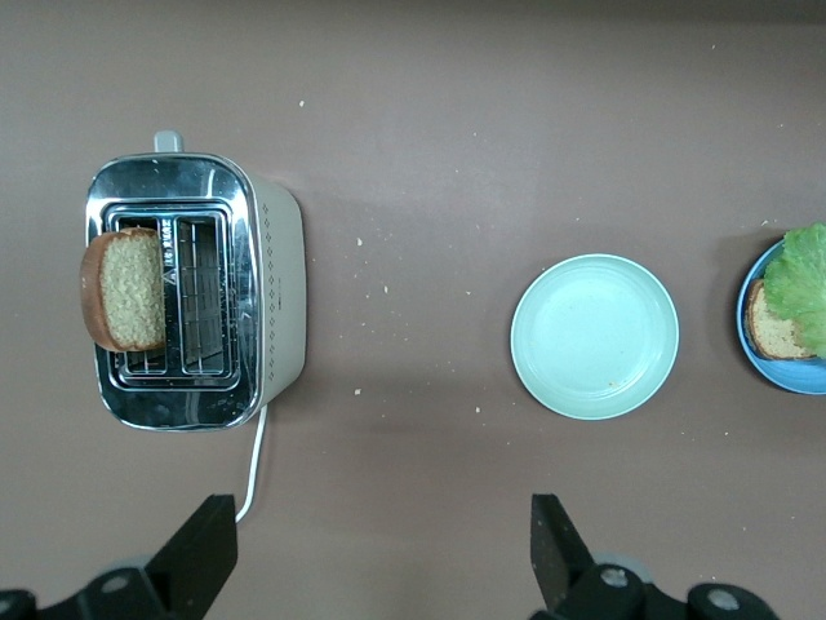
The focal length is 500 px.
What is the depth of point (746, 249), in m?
0.59
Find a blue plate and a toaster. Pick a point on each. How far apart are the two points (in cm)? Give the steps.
Blue plate: at (595, 330), depth ≈ 60.0 cm
Toaster: at (227, 225), depth ≈ 42.6 cm
Offset in the image plane ≈ 38.8 cm
Depth offset = 60.0 - 42.6 = 17.4 cm
Total distance = √(offset in the image plane² + depth offset²) = √(38.8² + 17.4²) = 42.5 cm
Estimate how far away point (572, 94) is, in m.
0.58
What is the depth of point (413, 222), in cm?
60.0
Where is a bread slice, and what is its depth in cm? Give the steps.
Location: (121, 280)
Opposite edges: (118, 231), (125, 351)
Apparent size = √((125 - 118)² + (351 - 231)²) = 120 px
True size ≈ 9.9 cm
Depth = focal length · true size / apparent size = 500 · 9.9 / 120 = 41.2 cm
